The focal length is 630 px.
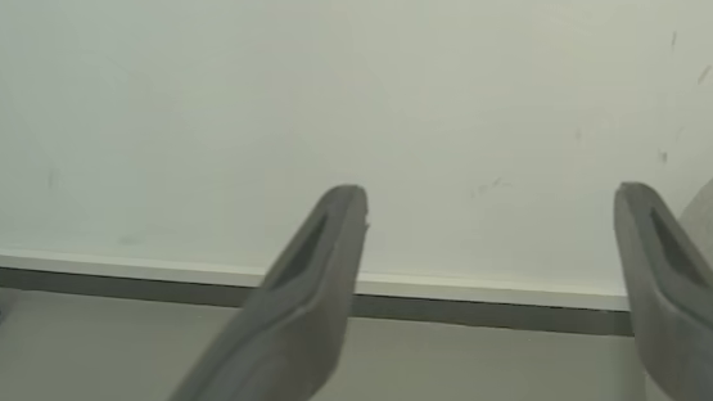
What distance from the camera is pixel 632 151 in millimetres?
601

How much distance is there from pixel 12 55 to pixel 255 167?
0.306 meters

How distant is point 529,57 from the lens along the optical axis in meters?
0.594

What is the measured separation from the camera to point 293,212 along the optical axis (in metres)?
0.794

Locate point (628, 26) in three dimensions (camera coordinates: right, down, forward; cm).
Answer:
(25.2, -16.5, 54.3)

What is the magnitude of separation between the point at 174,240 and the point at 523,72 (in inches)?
20.27

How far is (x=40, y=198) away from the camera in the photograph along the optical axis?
92.5 cm

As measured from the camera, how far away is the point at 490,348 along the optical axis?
0.753m

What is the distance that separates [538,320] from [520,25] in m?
0.362

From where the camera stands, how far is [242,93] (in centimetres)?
73.5

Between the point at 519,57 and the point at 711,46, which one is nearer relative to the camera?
the point at 711,46

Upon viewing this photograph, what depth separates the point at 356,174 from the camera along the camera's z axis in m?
0.725

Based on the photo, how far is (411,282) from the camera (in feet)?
2.554

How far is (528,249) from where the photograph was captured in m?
0.704

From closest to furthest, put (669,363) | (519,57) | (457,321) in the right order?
1. (669,363)
2. (519,57)
3. (457,321)

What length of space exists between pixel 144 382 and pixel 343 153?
0.370 meters

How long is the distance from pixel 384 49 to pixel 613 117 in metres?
0.245

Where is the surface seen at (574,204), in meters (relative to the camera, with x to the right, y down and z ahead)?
(0.237, 0.005, 0.655)

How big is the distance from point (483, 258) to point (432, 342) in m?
0.132

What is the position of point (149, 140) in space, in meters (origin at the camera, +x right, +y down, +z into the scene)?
(-0.238, -0.072, 0.814)

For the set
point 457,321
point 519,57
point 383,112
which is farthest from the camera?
point 457,321

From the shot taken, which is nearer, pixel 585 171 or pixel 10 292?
pixel 585 171

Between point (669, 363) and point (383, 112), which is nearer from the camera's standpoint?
point (669, 363)
